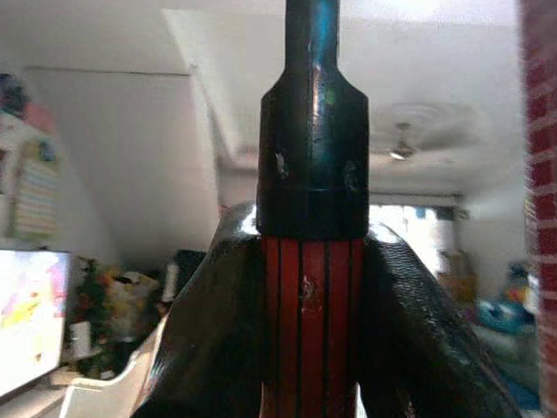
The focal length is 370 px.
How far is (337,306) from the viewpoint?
69mm

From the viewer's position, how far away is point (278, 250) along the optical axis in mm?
69

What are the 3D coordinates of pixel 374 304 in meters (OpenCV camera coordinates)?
(0.017, 0.017, 0.066)

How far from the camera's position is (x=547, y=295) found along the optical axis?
53.4 cm

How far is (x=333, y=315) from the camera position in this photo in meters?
0.068

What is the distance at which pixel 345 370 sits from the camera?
7.1cm

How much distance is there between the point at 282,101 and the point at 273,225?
0.075ft

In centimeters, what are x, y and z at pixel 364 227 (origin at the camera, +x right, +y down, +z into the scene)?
(1.6, 0.4, 7.0)

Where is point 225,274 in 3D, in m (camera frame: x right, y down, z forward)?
(-0.009, 0.012, 0.065)

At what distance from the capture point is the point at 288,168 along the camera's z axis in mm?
67

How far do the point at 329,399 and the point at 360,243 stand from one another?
0.030 m

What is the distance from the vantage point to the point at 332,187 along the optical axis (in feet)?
0.216

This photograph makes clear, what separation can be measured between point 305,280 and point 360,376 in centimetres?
2.3

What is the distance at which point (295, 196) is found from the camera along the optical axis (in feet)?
0.218

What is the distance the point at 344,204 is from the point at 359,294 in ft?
0.058

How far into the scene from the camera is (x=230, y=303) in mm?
60

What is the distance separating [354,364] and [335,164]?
39 millimetres
